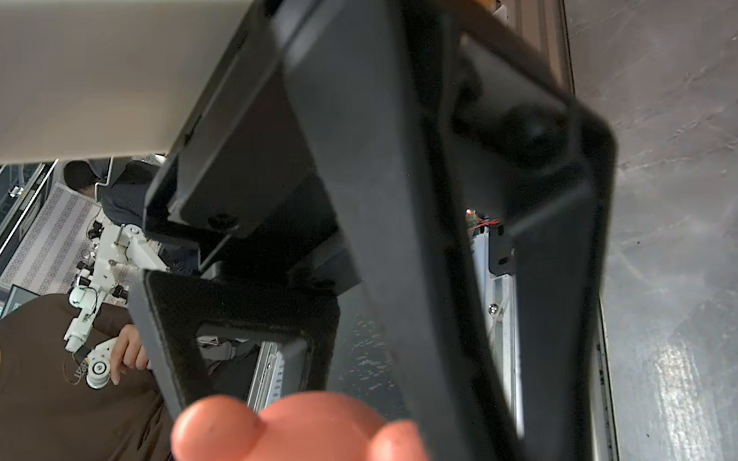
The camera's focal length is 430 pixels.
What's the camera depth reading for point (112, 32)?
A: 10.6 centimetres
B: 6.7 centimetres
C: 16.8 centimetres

B

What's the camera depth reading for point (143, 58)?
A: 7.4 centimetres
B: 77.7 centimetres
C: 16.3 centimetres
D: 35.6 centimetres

A

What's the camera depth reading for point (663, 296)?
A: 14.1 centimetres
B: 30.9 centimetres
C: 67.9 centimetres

B

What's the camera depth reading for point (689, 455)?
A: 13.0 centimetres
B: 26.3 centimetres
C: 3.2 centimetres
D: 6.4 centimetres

B

